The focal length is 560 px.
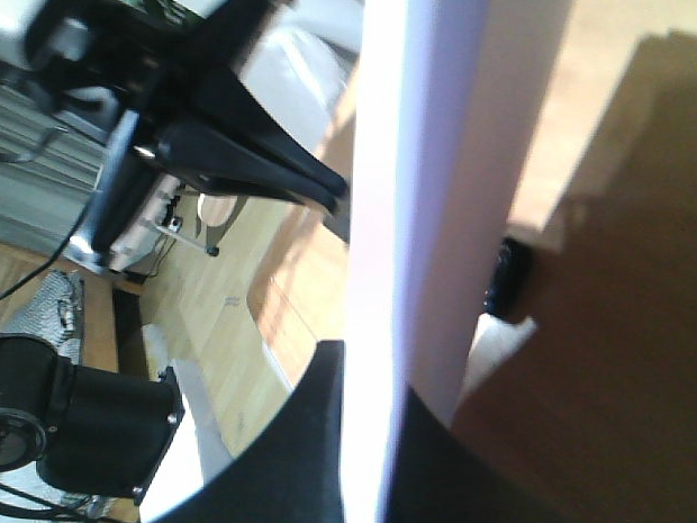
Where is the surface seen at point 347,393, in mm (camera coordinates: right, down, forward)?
(0, 21, 92)

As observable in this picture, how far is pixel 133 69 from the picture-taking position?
0.23 m

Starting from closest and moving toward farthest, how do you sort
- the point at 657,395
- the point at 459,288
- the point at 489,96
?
1. the point at 489,96
2. the point at 459,288
3. the point at 657,395

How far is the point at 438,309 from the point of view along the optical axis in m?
0.10

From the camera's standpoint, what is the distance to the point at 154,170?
0.812 feet

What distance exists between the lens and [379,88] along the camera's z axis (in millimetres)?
69

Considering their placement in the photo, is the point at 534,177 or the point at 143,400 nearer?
the point at 534,177

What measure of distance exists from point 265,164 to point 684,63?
0.17 m

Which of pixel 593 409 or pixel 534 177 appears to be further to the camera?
pixel 534 177

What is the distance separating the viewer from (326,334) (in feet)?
1.22

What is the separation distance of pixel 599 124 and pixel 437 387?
0.18 meters

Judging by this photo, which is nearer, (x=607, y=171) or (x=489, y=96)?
(x=489, y=96)

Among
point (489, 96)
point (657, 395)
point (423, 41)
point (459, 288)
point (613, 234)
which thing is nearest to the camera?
point (423, 41)

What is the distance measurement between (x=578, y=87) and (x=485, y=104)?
202 millimetres

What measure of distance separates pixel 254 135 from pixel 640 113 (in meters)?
0.16

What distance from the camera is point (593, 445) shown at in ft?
0.67

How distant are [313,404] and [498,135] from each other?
6.8 cm

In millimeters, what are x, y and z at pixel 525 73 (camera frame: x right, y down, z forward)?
(42, -44, 130)

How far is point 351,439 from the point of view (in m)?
0.09

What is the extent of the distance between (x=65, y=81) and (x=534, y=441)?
0.25 metres

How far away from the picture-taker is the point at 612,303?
8.49 inches

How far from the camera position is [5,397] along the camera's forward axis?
1.273 feet

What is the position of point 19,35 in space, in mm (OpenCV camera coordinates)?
(-117, -81, 197)
